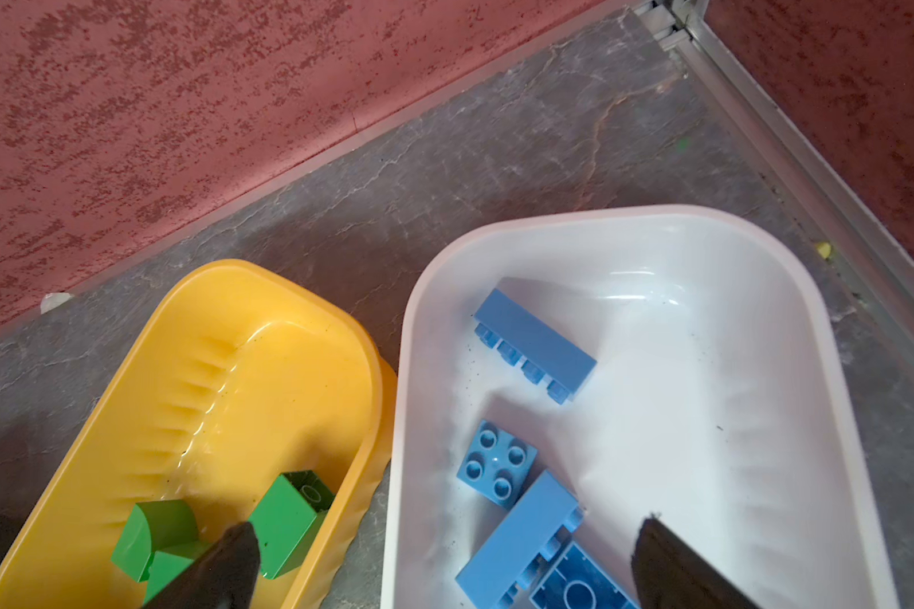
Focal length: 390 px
Prompt: Viewed in portrait after a clockwise quarter-turn, does the metal rail at <850, 231> lie toward the bottom or top?
Response: bottom

Prompt: Scanning this image left to right, as in English, would you reach the metal rail at <850, 231> before or after the centre?
Response: after

